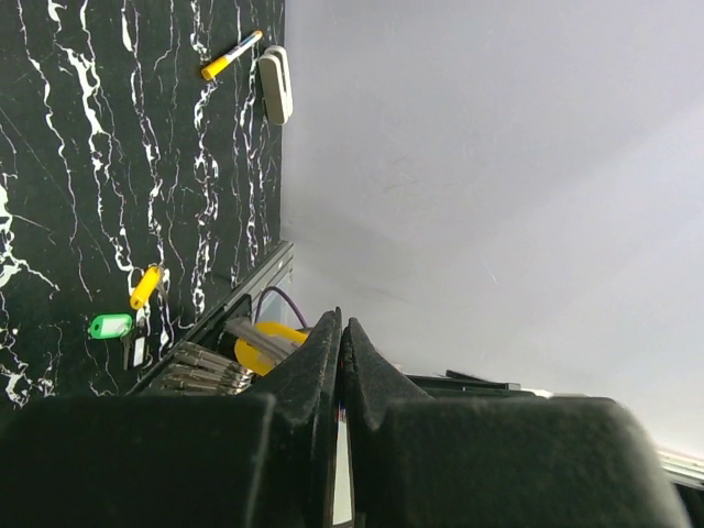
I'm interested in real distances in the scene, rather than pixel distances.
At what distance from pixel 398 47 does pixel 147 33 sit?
15.24 inches

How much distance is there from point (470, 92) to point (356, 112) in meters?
0.18

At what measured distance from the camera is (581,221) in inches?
26.96

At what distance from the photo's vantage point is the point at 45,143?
11.87 inches

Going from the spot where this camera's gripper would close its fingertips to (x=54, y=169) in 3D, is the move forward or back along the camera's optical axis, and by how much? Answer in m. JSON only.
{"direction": "forward", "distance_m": 0.164}

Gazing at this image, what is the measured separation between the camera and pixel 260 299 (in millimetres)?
758

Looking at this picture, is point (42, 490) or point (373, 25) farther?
point (373, 25)

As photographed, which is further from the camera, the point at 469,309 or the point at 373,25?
the point at 469,309

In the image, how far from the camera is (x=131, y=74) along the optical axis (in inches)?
14.41

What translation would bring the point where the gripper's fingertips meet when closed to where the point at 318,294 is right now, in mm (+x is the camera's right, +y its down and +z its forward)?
(-52, 38, 751)

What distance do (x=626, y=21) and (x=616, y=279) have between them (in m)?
0.39

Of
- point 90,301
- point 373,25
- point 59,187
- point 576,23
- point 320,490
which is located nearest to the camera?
point 320,490

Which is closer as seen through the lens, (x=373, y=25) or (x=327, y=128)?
(x=373, y=25)

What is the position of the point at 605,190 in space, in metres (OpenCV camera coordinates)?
(0.399, -0.116, 0.652)

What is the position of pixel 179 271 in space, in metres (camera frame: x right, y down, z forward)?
(-0.193, 0.005, 0.505)

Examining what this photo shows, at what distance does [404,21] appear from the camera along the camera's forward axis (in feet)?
2.04

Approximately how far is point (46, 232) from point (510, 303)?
71.4 cm

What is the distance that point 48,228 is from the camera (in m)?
0.32

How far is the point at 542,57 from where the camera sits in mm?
596

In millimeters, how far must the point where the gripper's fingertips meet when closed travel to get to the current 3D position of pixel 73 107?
296

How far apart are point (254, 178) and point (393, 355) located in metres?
0.49

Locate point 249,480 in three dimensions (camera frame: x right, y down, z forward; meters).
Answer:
(-0.008, 0.017, 0.035)

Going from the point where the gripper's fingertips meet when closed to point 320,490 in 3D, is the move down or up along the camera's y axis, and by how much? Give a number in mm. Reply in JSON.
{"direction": "down", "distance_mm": 18}

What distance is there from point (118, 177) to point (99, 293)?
10.5cm

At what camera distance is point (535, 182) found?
2.217 feet

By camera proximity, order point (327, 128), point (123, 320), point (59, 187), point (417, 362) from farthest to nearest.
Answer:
point (417, 362) > point (327, 128) > point (123, 320) > point (59, 187)

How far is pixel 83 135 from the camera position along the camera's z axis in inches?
13.02
